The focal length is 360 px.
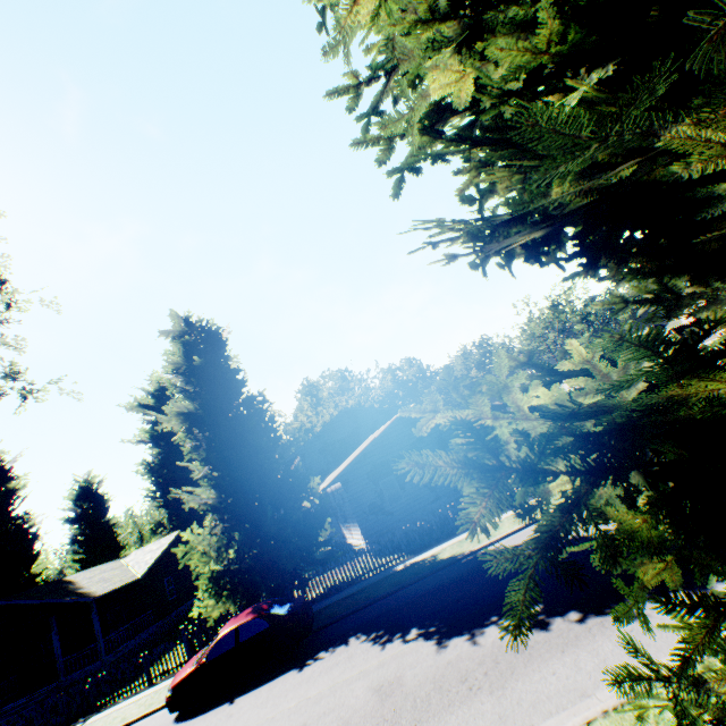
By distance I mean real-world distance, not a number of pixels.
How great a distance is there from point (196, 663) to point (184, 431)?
9632mm

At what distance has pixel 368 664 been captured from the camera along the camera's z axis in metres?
9.02

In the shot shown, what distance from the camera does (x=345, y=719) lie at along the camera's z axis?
287 inches

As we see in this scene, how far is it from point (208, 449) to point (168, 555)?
2032cm

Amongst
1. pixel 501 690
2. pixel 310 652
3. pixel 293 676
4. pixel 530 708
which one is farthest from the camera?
pixel 310 652

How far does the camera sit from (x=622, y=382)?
4.72ft

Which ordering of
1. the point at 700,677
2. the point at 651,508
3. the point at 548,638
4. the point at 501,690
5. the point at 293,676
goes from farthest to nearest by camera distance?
the point at 293,676, the point at 548,638, the point at 501,690, the point at 700,677, the point at 651,508

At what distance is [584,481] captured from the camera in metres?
1.76

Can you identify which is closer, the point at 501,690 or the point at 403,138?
the point at 403,138

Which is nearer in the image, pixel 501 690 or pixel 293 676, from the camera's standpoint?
pixel 501 690

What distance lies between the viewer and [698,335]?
3.94 ft

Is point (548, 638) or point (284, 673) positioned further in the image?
point (284, 673)

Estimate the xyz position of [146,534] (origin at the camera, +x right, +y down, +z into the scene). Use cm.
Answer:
(-2164, 1721, 3634)

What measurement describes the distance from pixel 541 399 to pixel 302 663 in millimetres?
12692

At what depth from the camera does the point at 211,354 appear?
2030cm

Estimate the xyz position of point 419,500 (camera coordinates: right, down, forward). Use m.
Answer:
(3.31, 8.13, 21.42)

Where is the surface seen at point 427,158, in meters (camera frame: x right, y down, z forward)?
(0.57, -1.81, 3.21)

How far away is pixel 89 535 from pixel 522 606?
4992 centimetres

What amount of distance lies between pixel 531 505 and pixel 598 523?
0.36 m

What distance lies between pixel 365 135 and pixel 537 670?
862cm

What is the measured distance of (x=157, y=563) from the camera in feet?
94.3

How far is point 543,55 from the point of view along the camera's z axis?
2137mm

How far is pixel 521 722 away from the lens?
5363 mm
